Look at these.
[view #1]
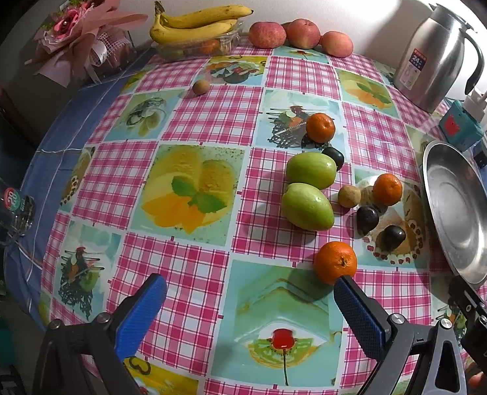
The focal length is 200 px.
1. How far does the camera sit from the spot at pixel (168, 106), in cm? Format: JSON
{"value_cm": 28.3}
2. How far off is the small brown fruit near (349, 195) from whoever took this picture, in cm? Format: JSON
{"value_cm": 18.3}
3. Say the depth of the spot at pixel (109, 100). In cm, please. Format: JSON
{"value_cm": 32.2}
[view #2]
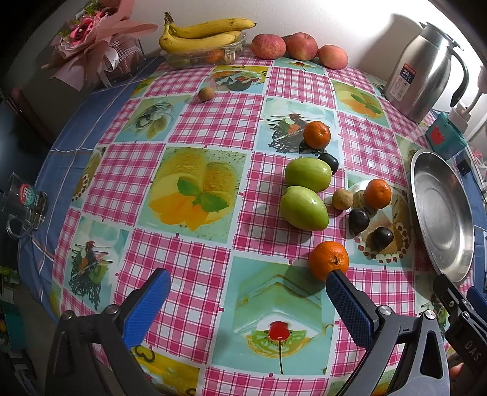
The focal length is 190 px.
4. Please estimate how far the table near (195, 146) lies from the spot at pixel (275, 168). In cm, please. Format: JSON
{"value_cm": 11.1}
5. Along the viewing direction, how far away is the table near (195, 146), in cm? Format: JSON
{"value_cm": 23.3}
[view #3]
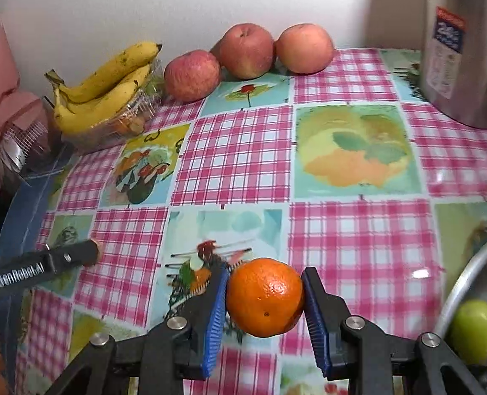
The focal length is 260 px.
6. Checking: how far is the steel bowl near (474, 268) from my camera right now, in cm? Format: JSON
{"value_cm": 11.2}
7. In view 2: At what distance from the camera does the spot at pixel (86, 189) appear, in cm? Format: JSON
{"value_cm": 22.1}
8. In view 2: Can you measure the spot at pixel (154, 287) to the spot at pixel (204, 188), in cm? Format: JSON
{"value_cm": 14.3}
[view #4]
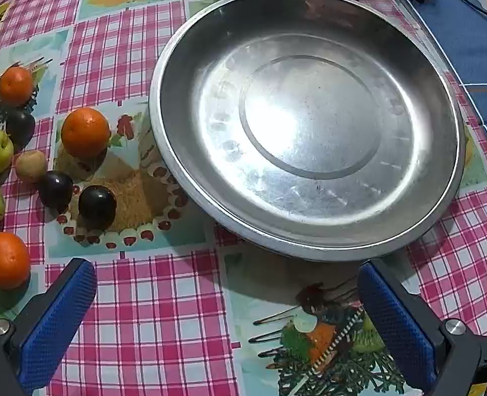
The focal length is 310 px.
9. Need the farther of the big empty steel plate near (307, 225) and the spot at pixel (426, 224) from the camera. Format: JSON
{"value": "big empty steel plate near (307, 225)"}
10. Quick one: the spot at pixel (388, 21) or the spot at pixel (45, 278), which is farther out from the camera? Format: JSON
{"value": "spot at pixel (388, 21)"}
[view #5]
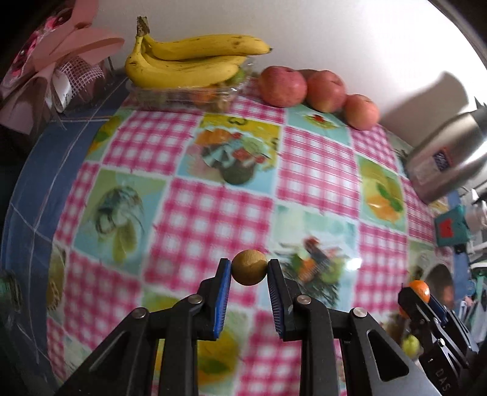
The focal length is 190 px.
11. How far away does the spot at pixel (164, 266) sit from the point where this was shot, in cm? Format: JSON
{"value_cm": 17.8}
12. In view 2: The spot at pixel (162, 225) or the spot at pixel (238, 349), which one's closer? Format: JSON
{"value": "spot at pixel (238, 349)"}
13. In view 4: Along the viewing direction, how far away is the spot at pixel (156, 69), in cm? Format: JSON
{"value_cm": 19.7}
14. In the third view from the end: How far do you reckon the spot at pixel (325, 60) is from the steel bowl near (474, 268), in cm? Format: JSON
{"value_cm": 27.8}
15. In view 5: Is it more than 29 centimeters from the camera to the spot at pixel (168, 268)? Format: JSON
{"value": false}
